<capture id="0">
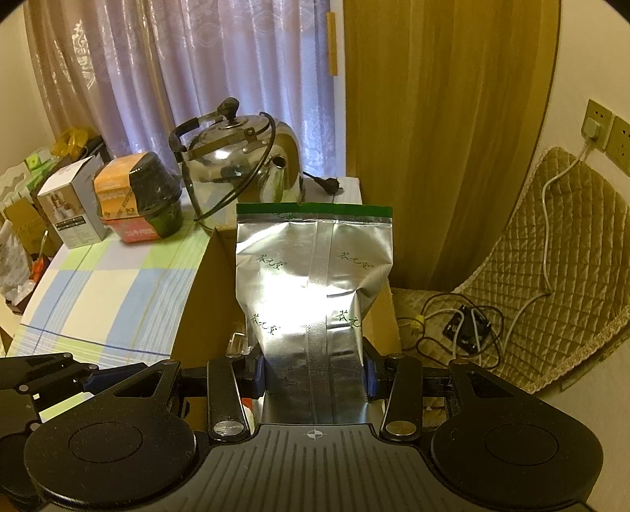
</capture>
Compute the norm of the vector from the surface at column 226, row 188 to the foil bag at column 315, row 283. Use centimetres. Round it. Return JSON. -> {"estimate_cm": 38}
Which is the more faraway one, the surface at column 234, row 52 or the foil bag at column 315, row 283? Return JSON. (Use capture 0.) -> {"estimate": "surface at column 234, row 52"}
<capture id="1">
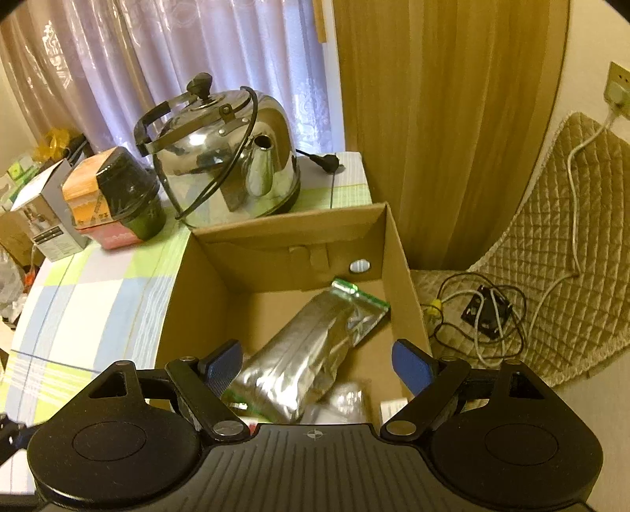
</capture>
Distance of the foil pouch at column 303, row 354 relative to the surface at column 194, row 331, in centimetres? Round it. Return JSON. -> {"estimate_cm": 11}
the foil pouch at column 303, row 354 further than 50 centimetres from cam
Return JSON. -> {"estimate": false}
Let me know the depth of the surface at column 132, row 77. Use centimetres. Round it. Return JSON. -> {"estimate_cm": 95}
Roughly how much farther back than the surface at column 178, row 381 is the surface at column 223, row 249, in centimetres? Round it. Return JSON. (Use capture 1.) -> {"estimate_cm": 24}
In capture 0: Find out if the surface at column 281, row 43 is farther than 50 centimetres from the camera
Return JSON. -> {"estimate": true}
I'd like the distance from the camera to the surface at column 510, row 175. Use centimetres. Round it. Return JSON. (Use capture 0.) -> {"estimate_cm": 62}
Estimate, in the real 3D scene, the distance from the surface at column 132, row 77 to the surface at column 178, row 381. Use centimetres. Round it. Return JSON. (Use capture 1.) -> {"estimate_cm": 152}
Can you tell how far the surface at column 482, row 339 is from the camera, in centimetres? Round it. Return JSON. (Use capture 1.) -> {"estimate_cm": 62}
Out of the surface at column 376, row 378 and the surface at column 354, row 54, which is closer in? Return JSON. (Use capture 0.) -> {"estimate": "surface at column 376, row 378"}
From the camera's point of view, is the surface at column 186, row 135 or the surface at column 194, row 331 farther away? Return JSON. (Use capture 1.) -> {"estimate": "surface at column 186, row 135"}
